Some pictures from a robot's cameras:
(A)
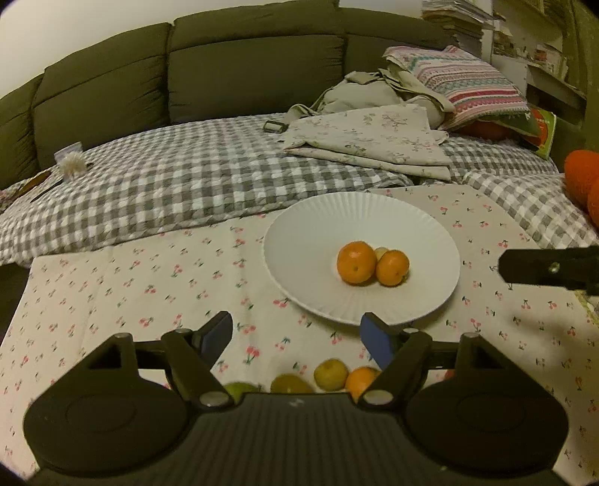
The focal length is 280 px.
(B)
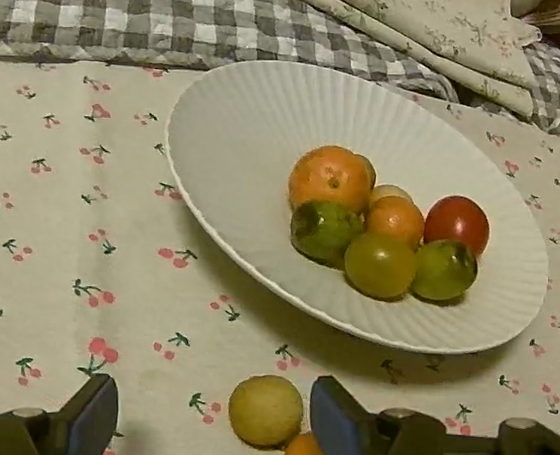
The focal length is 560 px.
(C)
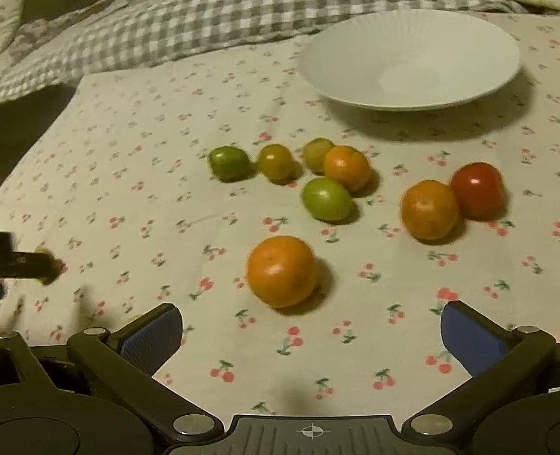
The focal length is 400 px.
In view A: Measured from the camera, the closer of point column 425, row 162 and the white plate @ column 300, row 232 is the white plate @ column 300, row 232.
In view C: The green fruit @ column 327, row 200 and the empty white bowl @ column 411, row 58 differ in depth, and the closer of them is the green fruit.
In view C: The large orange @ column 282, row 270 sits 22 centimetres from the camera.
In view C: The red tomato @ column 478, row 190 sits 23 centimetres from the camera.
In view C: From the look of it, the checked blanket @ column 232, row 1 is 53 centimetres from the camera.
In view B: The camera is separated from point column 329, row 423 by 12 centimetres.
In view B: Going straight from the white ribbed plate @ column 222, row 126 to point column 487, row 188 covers 17 centimetres.
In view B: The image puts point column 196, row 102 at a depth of 28 centimetres.
